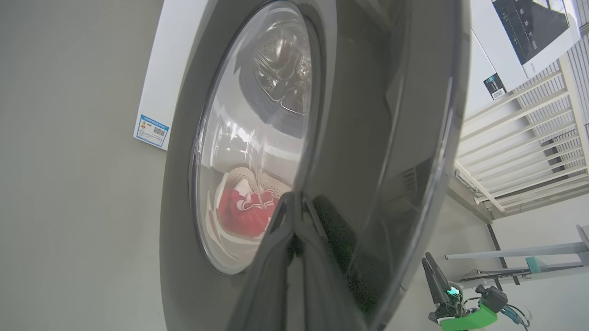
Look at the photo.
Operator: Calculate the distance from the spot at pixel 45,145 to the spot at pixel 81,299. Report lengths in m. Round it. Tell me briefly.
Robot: The distance from the spot at pixel 45,145 to the spot at pixel 81,299 is 0.37 meters.
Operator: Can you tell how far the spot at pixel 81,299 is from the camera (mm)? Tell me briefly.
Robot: The depth of the spot at pixel 81,299 is 449 millimeters.
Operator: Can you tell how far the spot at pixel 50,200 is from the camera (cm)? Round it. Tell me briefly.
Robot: The distance between the lens and the spot at pixel 50,200 is 48 centimeters.
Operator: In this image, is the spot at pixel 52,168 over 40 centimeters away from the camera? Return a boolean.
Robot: True
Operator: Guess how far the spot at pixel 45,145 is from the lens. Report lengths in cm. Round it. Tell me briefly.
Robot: The distance from the camera to the spot at pixel 45,145 is 51 centimeters.
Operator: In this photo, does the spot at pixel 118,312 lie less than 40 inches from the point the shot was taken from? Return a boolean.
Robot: True
